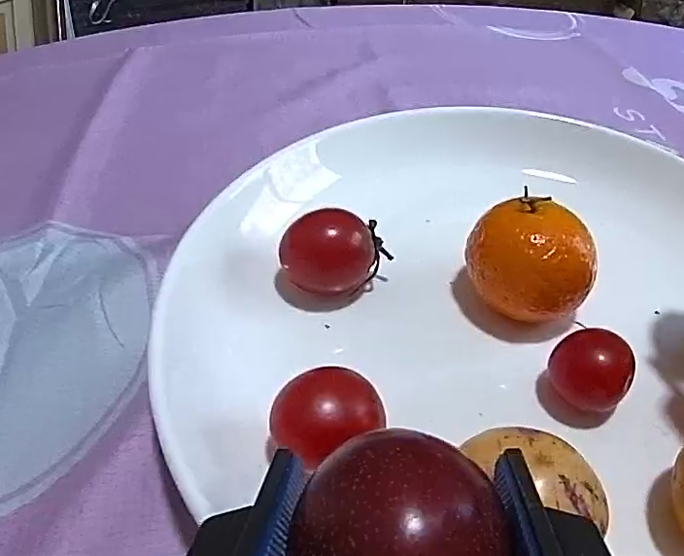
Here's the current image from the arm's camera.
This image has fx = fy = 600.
[request] which one closer to camera, point x=507, y=227 or point x=352, y=58? Return JSON.
[reply] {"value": "point x=507, y=227"}
[request] Give me the depth of point x=248, y=477. Use metres. Return JSON.
[reply] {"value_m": 0.150}
[request] In this picture, how far from the camera is point x=588, y=393 (metres)? Return JSON.
[reply] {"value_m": 0.171}
